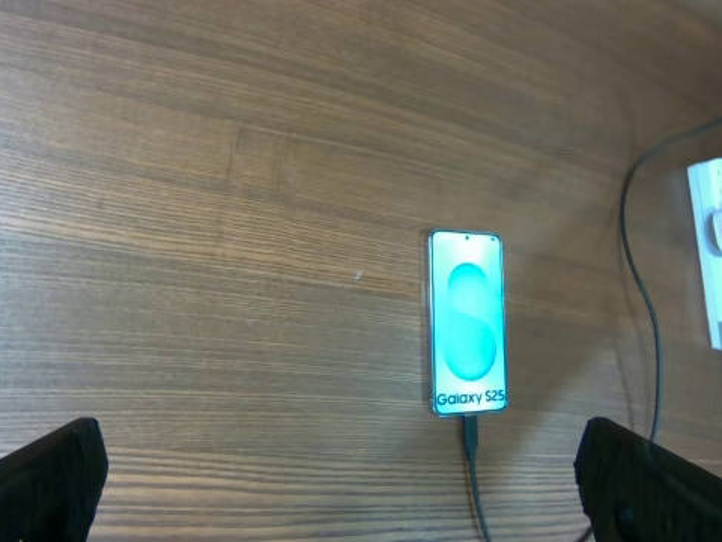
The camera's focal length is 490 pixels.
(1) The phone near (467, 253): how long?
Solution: about 14.5 cm
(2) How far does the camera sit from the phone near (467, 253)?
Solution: about 39.8 cm
